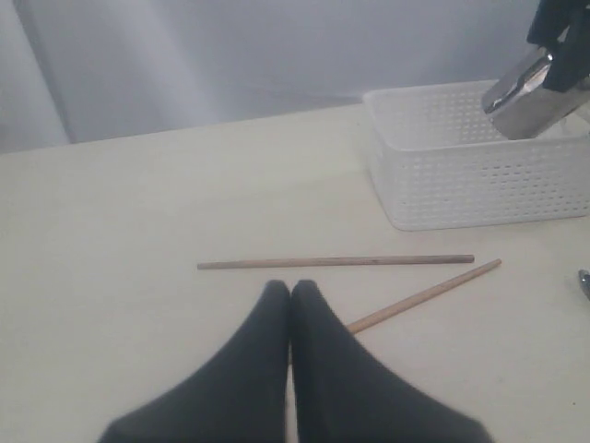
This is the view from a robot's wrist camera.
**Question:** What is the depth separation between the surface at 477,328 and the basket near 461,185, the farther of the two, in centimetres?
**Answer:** 5.7 cm

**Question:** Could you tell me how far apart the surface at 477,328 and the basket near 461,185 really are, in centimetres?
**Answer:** 12.0 cm

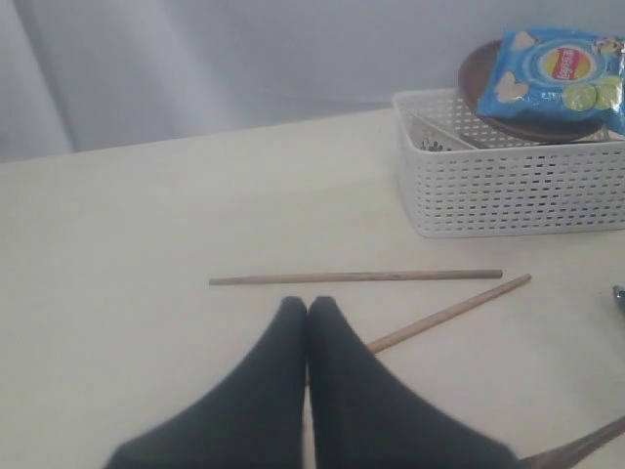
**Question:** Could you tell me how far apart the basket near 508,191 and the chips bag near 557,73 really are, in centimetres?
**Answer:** 10.6 cm

